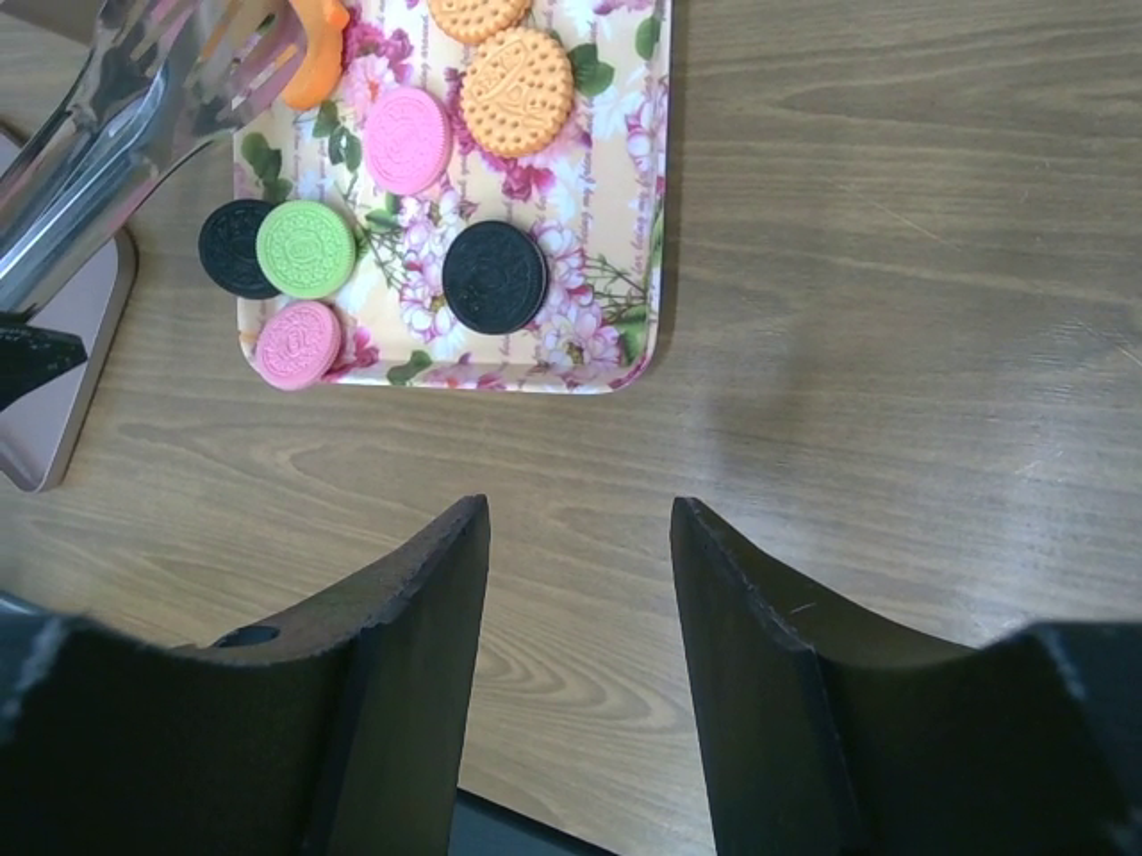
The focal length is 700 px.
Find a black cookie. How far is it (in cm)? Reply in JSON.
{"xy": [493, 266], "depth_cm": 28.5}
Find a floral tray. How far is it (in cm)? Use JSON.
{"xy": [584, 195], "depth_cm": 28.0}
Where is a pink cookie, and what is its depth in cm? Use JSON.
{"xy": [405, 129], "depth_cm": 30.1}
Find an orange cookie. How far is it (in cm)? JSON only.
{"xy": [518, 98], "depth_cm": 27.4}
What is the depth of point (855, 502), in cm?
25.5
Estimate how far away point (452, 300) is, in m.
0.29
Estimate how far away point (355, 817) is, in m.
0.07
